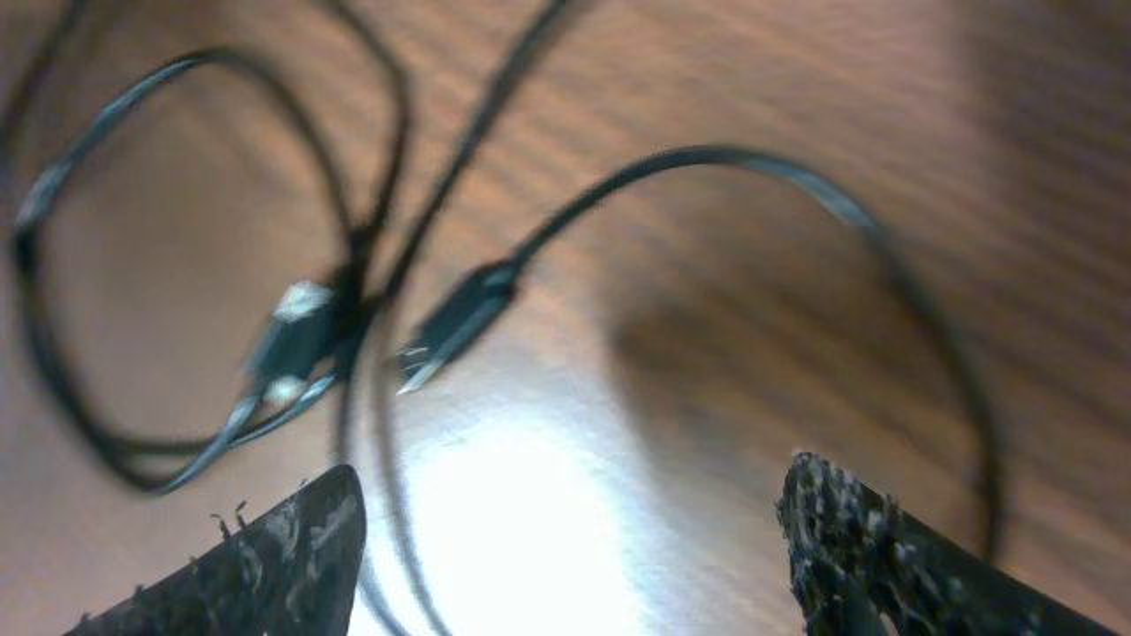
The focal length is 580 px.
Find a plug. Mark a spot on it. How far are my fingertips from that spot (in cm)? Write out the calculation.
Where the fingertips would meet: pixel (559, 526), depth ≈ 9.5 cm
Plug: pixel (481, 297), depth ≈ 16.9 cm
Forward = object depth − fingertip depth = 16.9 − 9.5 = 7.4 cm
Right of the fingertips ≈ -2.3 cm
Down from the fingertips ≈ -4.0 cm
Total distance = √(forward² + right² + down²) = √(7.4² + (-2.3)² + (-4.0)²) = 8.7 cm
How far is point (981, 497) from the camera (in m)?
0.13
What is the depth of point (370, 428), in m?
0.18
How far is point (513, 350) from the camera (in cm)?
16.6
